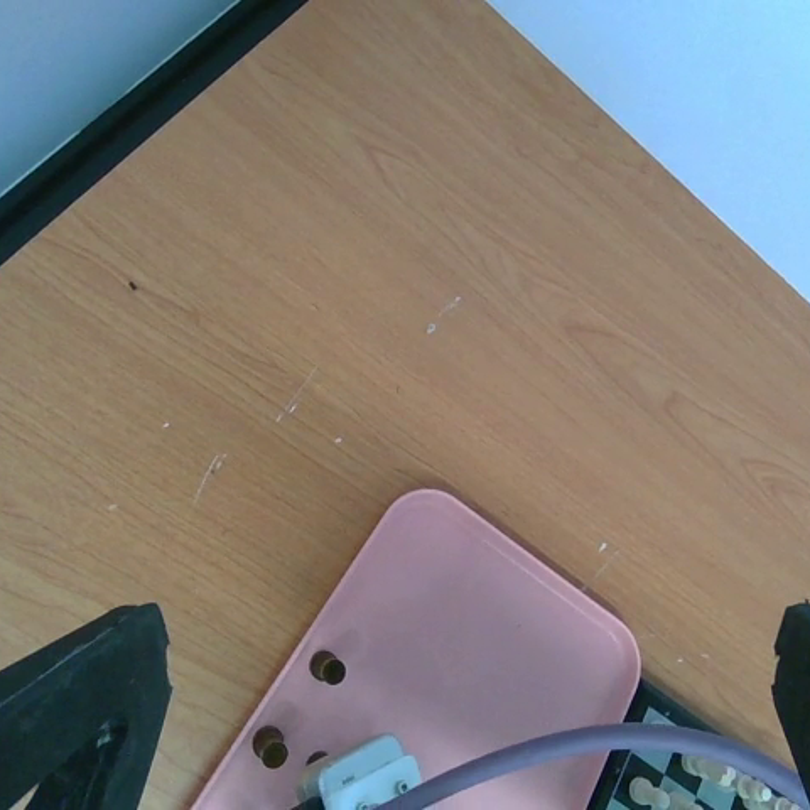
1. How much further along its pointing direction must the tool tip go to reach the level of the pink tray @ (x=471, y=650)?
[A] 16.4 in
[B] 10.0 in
[B] 10.0 in
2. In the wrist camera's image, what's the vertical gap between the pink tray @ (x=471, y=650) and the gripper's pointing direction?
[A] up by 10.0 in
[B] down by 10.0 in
[B] down by 10.0 in
